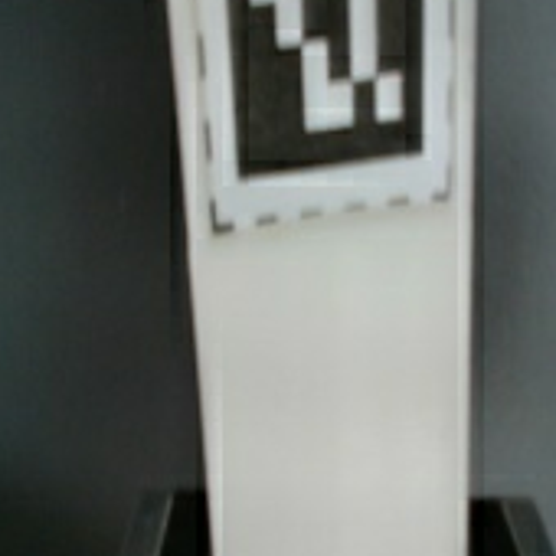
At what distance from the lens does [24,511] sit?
0.394 feet

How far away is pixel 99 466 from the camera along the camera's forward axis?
11.8 cm

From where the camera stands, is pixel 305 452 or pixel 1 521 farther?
pixel 1 521

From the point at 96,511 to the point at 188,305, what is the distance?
3.6 cm

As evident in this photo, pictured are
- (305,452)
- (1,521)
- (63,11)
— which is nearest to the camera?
(305,452)

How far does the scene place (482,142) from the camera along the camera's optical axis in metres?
0.105

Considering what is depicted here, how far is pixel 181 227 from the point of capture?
10.8cm

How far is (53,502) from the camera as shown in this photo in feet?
0.393

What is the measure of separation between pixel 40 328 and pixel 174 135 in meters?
0.037

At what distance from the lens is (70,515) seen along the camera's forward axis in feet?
0.396

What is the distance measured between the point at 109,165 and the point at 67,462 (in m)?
0.040

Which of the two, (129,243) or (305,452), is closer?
(305,452)

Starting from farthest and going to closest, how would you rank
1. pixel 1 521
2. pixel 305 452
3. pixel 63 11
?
pixel 1 521
pixel 63 11
pixel 305 452

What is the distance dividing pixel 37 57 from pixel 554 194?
0.347 ft

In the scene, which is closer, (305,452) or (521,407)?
(305,452)

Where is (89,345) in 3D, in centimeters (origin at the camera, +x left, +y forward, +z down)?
(4.0, 11.2, 0.8)

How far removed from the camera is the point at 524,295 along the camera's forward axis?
0.112m

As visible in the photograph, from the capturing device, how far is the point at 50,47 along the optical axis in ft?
0.330

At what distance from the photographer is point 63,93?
0.102m

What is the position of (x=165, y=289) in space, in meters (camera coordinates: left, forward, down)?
(0.024, 0.110, 0.001)

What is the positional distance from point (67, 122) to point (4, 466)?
0.047 metres

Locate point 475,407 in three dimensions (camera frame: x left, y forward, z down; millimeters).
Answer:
(-46, 117, 17)
